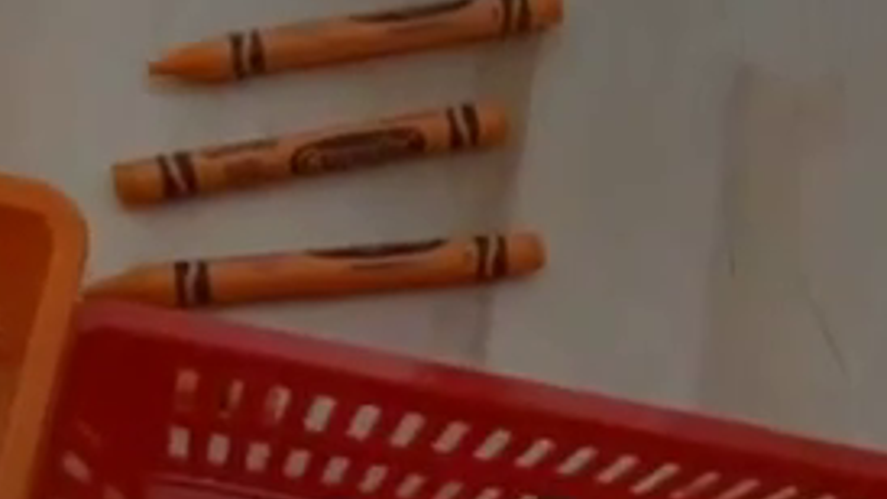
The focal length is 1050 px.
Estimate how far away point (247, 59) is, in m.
0.221
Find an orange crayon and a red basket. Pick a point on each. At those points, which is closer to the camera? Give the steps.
Orange crayon: pixel (509, 11), depth: about 23.4 cm
Red basket: pixel (231, 426), depth: about 17.5 cm
Depths: 17.5 < 23.4
Answer: red basket
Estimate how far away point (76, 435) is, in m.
0.159
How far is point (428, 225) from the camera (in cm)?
22.2
